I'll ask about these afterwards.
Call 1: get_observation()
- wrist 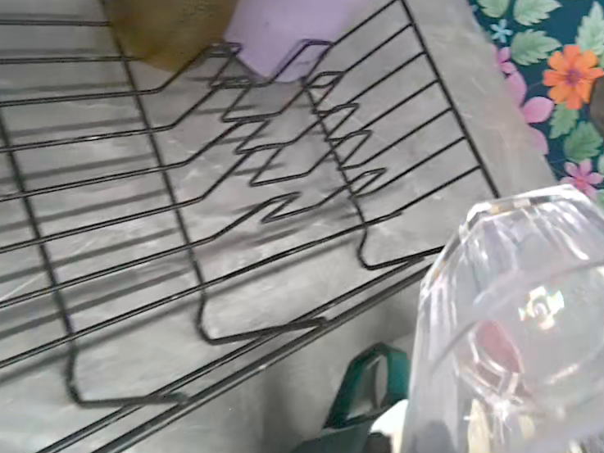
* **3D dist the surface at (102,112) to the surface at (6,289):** 11.9cm
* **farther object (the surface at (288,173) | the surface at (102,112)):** the surface at (288,173)
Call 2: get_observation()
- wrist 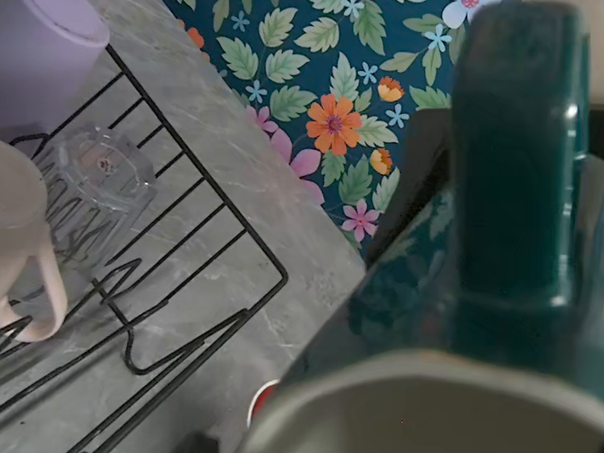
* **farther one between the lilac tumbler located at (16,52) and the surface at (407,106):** the surface at (407,106)
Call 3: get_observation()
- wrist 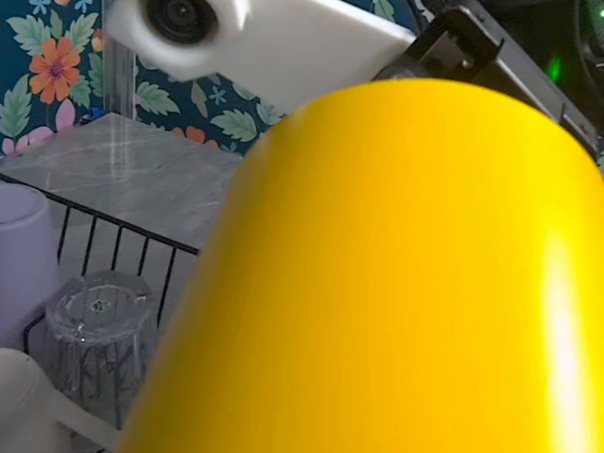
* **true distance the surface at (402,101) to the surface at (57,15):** 83.2cm
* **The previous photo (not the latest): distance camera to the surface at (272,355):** 57.6cm
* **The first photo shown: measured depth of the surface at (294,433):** 39.6cm
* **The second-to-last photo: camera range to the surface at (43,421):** 40.7cm
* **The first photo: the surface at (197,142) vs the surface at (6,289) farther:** the surface at (197,142)
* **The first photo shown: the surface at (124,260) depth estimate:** 37.1cm
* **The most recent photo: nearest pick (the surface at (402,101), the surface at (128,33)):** the surface at (402,101)
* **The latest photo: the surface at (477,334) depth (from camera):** 6.1cm
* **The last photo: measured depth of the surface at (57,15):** 80.4cm
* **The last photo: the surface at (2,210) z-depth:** 43.3cm
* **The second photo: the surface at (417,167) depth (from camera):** 17.0cm
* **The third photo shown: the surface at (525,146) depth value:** 8.2cm
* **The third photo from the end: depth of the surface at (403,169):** 54.6cm
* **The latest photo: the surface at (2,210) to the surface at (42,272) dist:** 4.9cm
